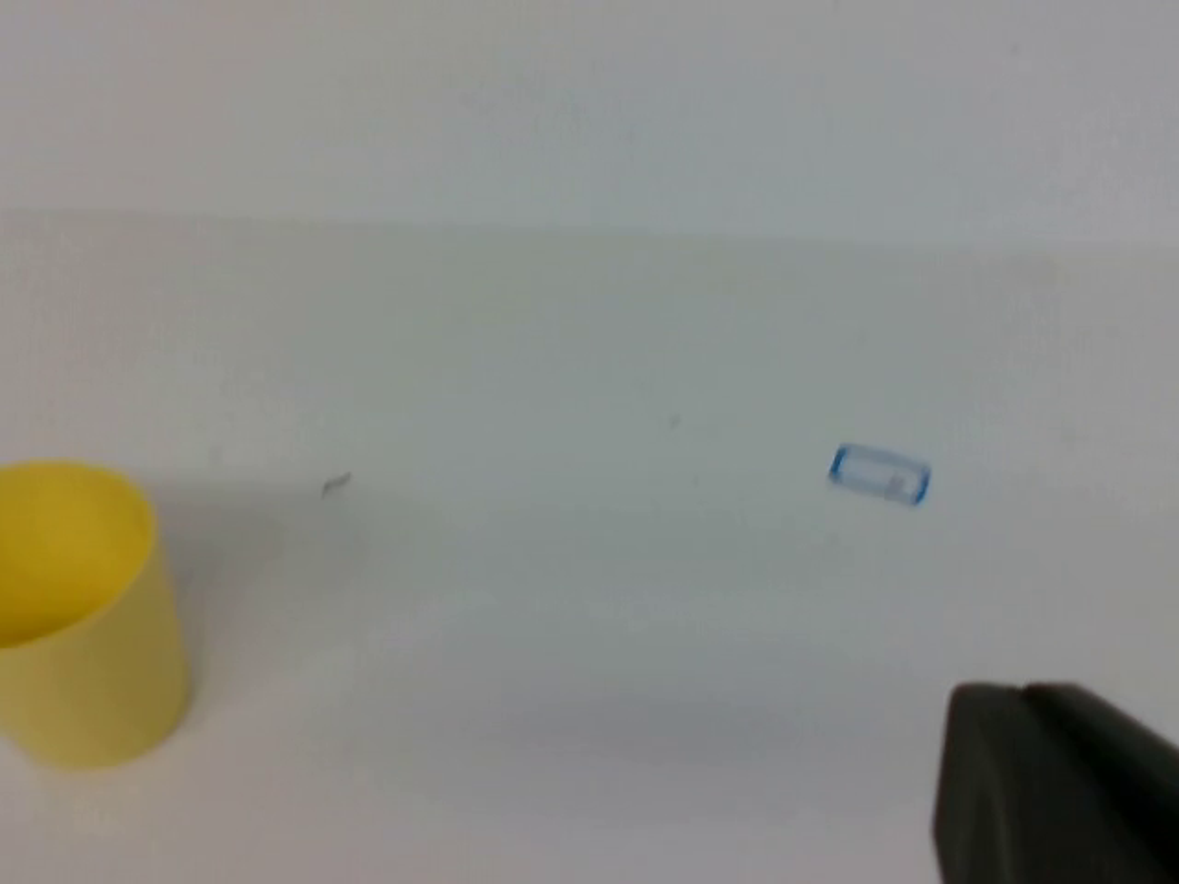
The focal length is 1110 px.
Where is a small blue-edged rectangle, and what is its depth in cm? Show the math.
Location: (879, 472)
Endpoints: (833, 461), (927, 486)
Size in pixels = √((927 − 833)² + (486 − 461)²) = 97 px
Real size ≈ 4.0 cm
Depth = focal length × real size / size in pixels = 1110 × 4.0 / 97 = 45.8 cm
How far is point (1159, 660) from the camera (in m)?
0.413
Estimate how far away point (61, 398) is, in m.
0.482
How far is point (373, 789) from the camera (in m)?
0.365
